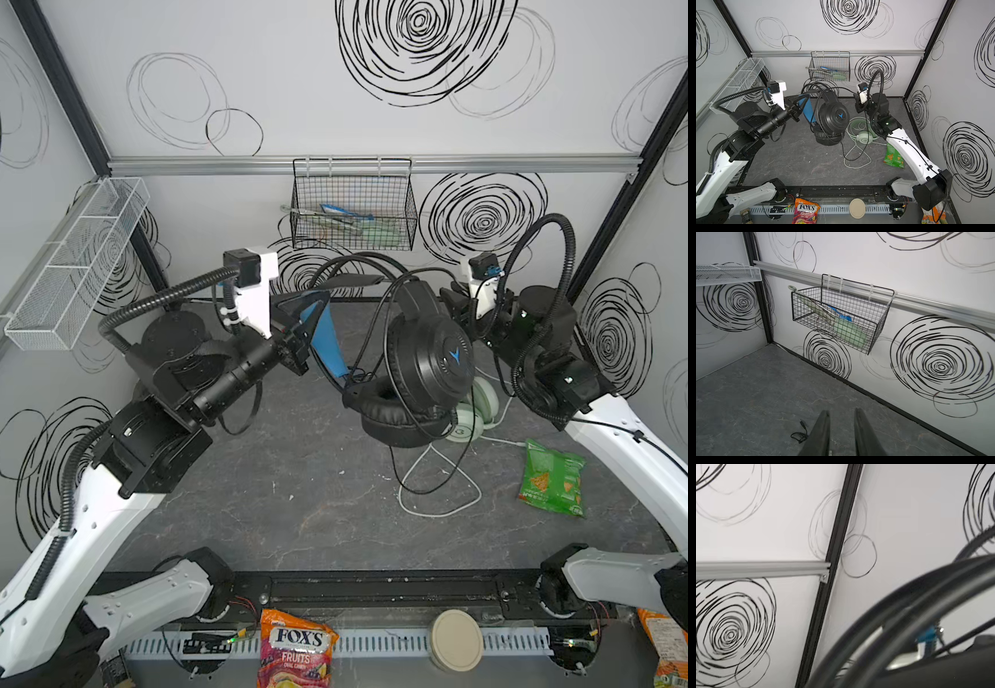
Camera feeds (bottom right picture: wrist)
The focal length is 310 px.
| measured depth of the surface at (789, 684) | 0.995 m |
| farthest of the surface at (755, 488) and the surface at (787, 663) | the surface at (787, 663) |
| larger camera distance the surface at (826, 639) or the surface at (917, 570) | the surface at (826, 639) |
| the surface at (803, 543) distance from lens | 0.853 m |
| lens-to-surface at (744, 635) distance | 0.784 m |
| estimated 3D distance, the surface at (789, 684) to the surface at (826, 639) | 0.193 m |
